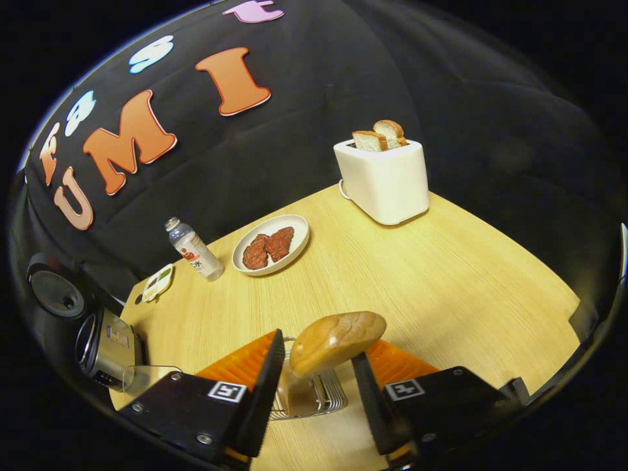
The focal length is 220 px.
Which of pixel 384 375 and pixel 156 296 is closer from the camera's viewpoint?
pixel 384 375

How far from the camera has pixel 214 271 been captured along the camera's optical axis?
18.38 inches

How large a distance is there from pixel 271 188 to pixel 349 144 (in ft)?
1.025

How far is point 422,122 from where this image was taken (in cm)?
57.2

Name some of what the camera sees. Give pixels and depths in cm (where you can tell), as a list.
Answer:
- wire holder (312, 392)
- spoon (336, 341): 9.7 cm
- table (449, 275): 25.7 cm

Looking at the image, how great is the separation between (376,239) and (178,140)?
0.637 metres

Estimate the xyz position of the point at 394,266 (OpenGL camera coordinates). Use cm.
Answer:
(13.0, -5.6, -31.5)

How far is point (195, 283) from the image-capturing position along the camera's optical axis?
49.5 cm

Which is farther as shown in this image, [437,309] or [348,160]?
[348,160]

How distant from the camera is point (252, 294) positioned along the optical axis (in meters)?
0.383

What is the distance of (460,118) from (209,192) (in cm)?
84.9

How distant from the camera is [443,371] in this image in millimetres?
67

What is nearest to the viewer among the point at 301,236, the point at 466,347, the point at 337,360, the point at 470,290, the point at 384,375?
the point at 384,375

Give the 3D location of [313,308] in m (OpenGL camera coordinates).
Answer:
(-0.001, -0.128, -0.307)

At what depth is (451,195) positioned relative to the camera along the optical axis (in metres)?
0.658

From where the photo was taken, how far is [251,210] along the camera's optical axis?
26.62 inches

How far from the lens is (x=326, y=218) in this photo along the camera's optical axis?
51.7 cm

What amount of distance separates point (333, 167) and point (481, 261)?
0.540 metres
